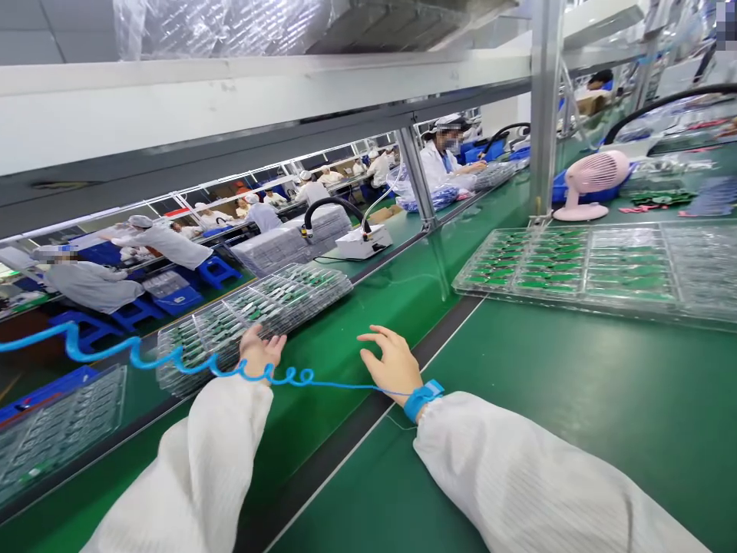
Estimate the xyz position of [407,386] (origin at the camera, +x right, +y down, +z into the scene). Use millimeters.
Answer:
(51, 196, 327)

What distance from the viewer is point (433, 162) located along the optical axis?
6.109ft

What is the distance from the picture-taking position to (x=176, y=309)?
10.137 feet

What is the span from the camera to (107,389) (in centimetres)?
59.1

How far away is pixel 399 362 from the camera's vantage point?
0.351 m

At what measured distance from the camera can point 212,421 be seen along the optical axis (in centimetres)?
25.1

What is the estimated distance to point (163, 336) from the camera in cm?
64.7

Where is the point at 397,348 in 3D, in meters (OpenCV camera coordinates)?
(0.042, 0.145, 0.368)

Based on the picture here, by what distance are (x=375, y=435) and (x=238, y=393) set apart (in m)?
0.196

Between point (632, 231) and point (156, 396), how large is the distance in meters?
1.161

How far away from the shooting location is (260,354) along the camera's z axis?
1.217 feet

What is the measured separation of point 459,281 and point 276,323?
1.452 feet

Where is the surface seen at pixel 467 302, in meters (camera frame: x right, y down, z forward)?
(0.207, 0.074, 0.528)

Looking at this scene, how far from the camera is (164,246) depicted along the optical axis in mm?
3116

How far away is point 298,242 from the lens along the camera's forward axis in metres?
2.072

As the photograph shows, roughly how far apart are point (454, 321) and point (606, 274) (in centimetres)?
28.3
